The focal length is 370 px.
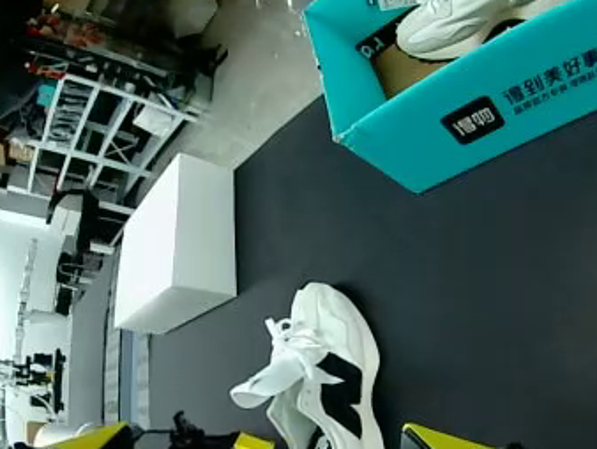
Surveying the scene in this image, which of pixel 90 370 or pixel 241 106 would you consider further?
pixel 241 106

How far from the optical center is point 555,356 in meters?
0.279

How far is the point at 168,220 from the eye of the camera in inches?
27.88

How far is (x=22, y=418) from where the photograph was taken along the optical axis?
112.66 inches

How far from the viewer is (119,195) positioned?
4.488 meters

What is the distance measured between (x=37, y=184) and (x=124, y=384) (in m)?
4.263

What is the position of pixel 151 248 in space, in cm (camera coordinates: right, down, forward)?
(-31.7, 4.4, 75.7)

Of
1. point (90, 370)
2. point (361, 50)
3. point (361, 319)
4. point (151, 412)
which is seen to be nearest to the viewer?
point (361, 319)

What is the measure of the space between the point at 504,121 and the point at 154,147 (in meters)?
3.901

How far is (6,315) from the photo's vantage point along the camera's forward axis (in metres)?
3.197

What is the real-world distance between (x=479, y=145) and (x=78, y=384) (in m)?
2.303

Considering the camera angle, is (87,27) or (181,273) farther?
(87,27)

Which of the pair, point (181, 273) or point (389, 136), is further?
point (181, 273)

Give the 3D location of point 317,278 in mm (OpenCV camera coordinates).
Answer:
(28, 81, 558)

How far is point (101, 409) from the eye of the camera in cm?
132.1

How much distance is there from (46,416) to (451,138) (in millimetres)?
4537

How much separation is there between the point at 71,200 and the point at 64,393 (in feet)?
6.671

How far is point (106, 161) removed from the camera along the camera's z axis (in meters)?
3.830

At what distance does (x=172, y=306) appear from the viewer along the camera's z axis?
727 millimetres

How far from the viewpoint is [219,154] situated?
112.17 inches

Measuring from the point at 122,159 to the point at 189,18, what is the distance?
6.811ft

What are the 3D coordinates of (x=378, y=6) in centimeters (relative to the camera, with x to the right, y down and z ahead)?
(12.7, -34.2, 49.4)

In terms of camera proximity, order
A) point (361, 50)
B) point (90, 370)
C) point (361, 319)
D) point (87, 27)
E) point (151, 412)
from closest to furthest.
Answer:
point (361, 319) < point (361, 50) < point (151, 412) < point (90, 370) < point (87, 27)
